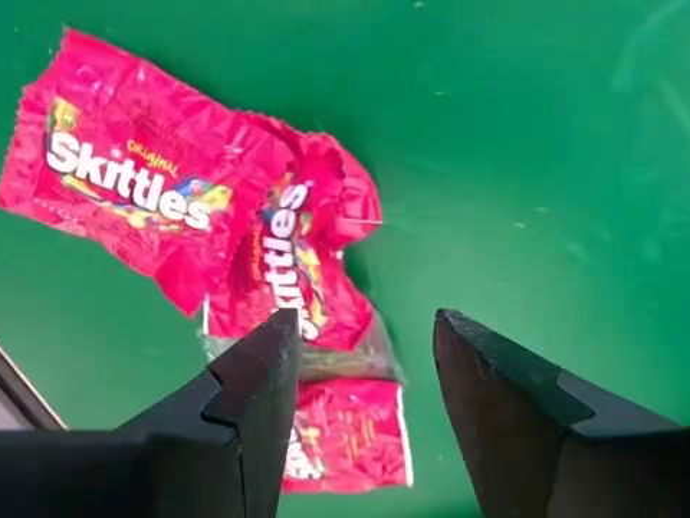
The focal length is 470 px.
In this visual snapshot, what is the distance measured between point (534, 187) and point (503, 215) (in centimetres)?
1.3

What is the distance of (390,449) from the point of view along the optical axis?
193 millimetres

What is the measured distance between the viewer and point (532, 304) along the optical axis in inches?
6.83

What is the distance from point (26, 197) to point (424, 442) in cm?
18.7

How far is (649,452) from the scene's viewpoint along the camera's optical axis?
1.79 inches

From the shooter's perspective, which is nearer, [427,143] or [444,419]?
[427,143]

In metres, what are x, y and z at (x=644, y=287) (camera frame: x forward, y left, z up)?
(0.167, -0.107, -0.010)

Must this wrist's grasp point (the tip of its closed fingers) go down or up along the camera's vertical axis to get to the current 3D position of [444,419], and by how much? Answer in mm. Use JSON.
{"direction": "down", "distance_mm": 51}

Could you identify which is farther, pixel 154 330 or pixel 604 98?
pixel 154 330

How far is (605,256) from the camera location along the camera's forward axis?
0.16m

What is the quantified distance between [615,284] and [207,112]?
0.501 feet

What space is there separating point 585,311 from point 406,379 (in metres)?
0.07

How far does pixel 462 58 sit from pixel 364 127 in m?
0.04

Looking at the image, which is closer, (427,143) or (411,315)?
(427,143)

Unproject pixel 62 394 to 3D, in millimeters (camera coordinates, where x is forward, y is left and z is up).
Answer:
(213, 131, -63)

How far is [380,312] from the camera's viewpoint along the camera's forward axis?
0.594 ft

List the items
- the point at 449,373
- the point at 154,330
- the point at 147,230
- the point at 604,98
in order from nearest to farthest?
the point at 449,373, the point at 604,98, the point at 147,230, the point at 154,330

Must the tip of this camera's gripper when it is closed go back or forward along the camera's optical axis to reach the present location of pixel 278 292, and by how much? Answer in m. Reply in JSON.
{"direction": "forward", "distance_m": 0.048}

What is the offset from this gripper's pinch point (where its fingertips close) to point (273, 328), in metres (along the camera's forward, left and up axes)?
(-0.017, 0.022, 0.004)

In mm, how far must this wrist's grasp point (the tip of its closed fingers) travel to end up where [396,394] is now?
80

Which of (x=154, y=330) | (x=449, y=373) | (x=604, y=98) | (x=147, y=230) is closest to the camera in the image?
(x=449, y=373)

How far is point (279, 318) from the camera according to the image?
0.10 m

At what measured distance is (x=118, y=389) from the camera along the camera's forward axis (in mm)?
209

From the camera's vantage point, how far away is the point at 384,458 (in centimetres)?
19.6

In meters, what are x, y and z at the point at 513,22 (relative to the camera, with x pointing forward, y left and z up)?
(0.136, -0.050, 0.069)

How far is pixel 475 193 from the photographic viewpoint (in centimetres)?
15.9

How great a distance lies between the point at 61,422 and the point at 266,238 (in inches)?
6.13
